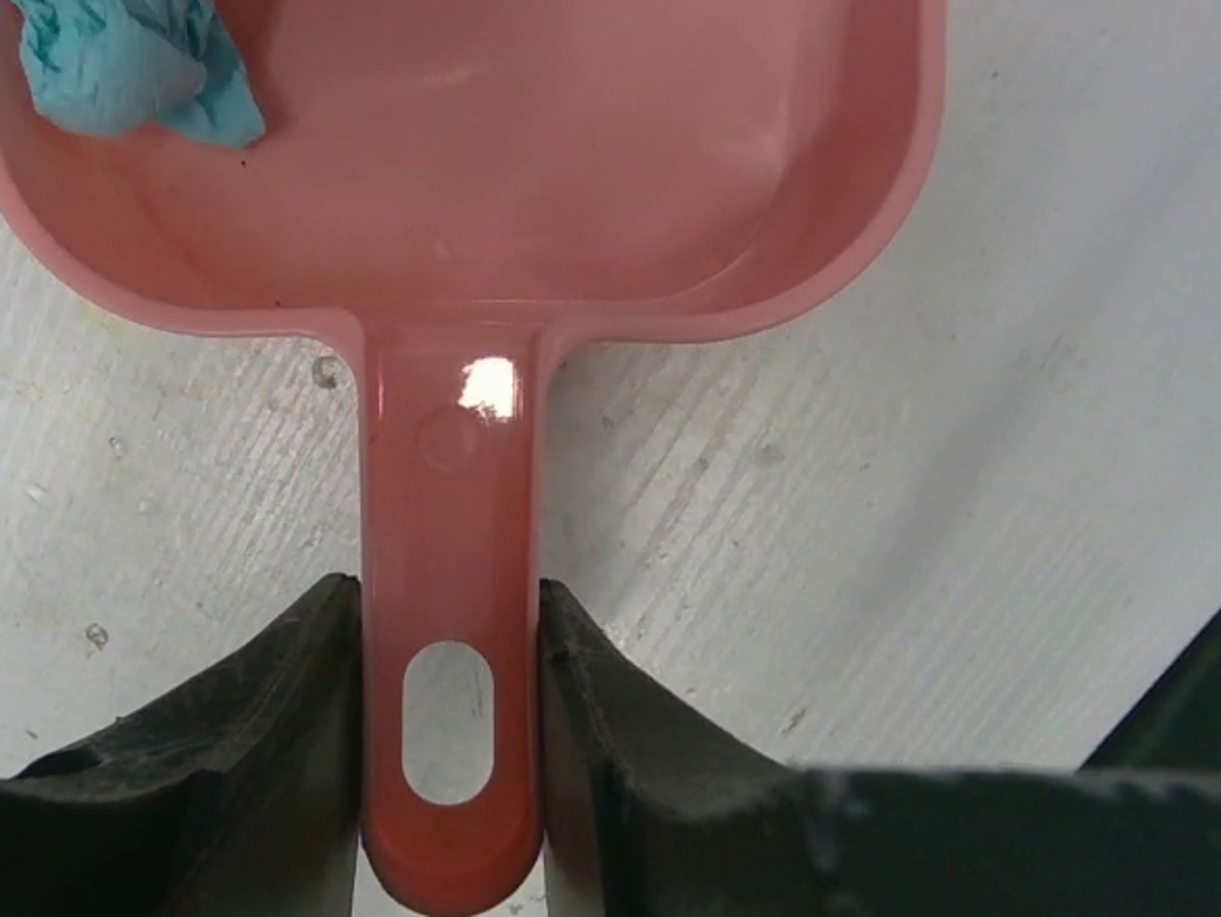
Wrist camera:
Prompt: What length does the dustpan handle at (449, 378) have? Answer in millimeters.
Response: Roughly 80 mm.

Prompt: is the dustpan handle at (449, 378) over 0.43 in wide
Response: Yep.

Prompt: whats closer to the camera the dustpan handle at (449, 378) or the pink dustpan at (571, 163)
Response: The closer one is the dustpan handle.

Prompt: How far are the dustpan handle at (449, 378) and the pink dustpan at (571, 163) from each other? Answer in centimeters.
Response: They're about 5.8 cm apart.

